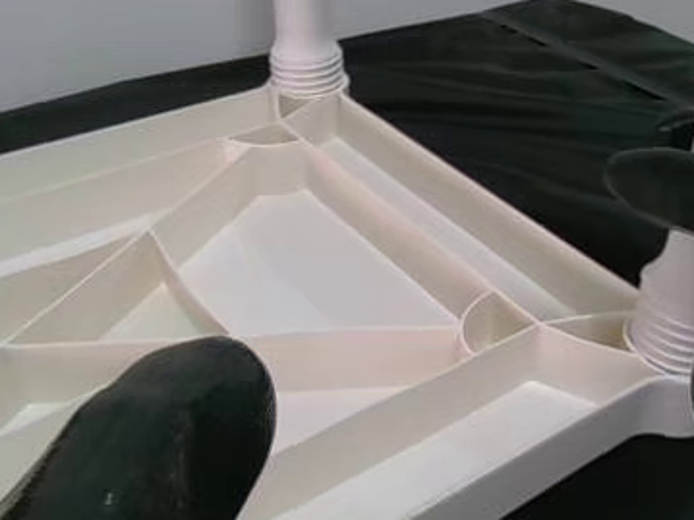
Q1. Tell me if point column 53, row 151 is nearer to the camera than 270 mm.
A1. no

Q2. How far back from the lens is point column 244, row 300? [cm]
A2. about 31.8 cm

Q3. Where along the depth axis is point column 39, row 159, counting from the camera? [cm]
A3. about 38.7 cm

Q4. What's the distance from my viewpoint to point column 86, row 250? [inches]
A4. about 13.7 in

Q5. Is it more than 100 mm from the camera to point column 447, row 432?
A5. yes

